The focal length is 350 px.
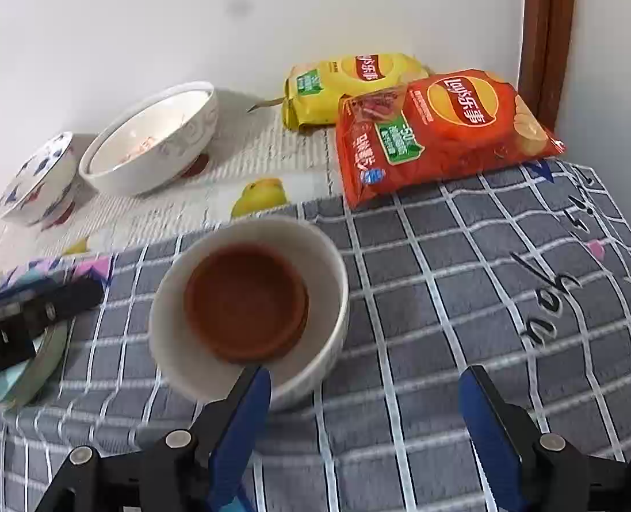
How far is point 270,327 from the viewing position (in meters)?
0.202

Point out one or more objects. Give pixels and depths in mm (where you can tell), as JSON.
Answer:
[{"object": "light blue oval dish", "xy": [32, 366]}, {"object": "checked cloth", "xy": [530, 303], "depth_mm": 192}, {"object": "red chip bag", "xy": [438, 136], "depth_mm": 265}, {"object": "yellow chip bag", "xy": [351, 84], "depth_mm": 362}, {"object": "blue-patterned bowl", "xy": [38, 182]}, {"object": "large white bowl", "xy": [150, 147]}]

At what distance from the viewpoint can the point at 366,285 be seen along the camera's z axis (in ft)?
0.801

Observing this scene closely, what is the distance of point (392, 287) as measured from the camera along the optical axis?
0.238 m

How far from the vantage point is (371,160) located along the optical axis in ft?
0.889

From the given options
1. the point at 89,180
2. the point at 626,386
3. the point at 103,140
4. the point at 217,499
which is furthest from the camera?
the point at 103,140

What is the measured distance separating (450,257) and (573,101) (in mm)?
375

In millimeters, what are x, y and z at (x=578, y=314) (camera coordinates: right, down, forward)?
(164, 35, 175)

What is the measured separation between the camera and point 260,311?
0.679ft

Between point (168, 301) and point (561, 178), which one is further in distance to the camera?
point (561, 178)

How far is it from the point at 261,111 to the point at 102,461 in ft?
1.532

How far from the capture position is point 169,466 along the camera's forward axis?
0.064 meters

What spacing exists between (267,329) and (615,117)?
1.488 feet

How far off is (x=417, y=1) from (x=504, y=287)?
1.320 ft

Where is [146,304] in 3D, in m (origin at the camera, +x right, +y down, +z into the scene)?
(-0.150, 0.040, 0.286)

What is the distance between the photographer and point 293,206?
311 mm

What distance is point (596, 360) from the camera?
0.164 metres

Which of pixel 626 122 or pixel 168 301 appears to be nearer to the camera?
pixel 168 301
